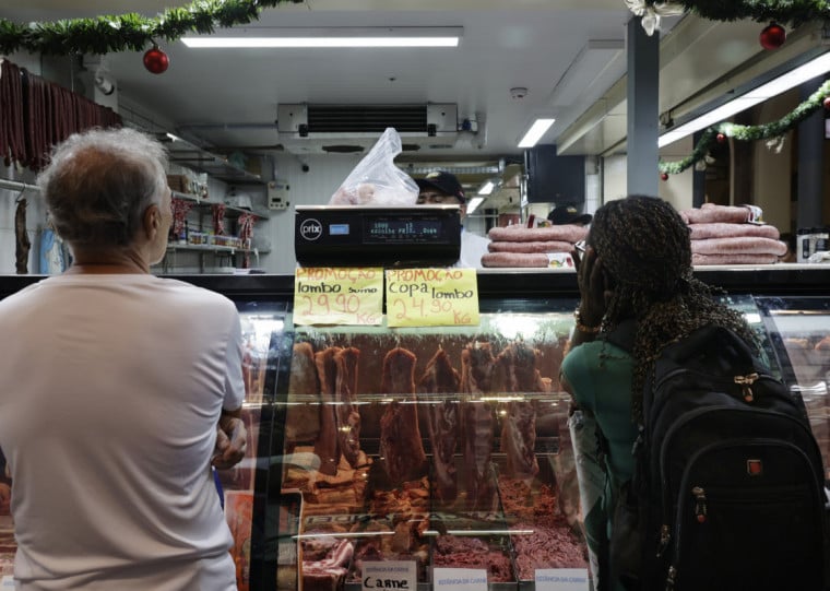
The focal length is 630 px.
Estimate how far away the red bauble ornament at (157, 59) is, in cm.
409.0
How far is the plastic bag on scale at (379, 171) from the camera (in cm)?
207.0
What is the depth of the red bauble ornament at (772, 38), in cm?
343.8
